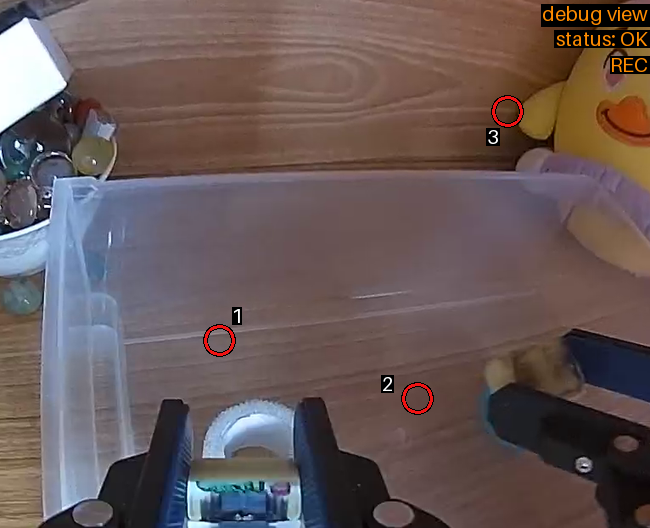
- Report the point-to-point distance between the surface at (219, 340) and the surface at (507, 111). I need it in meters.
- 0.274 metres
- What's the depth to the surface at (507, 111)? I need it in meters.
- 0.363 metres
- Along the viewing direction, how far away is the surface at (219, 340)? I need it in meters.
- 0.222 metres
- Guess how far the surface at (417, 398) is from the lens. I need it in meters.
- 0.222 metres
